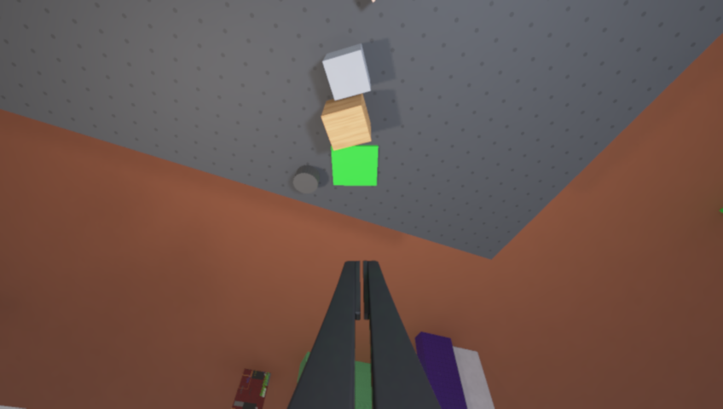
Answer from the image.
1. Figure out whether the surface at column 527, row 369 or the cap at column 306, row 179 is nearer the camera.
cap at column 306, row 179
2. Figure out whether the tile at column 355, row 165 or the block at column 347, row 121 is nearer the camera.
block
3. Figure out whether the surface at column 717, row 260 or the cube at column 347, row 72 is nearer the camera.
cube at column 347, row 72
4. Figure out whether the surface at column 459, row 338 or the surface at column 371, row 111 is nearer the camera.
surface at column 371, row 111
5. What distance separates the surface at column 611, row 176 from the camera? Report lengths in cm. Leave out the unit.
116.4
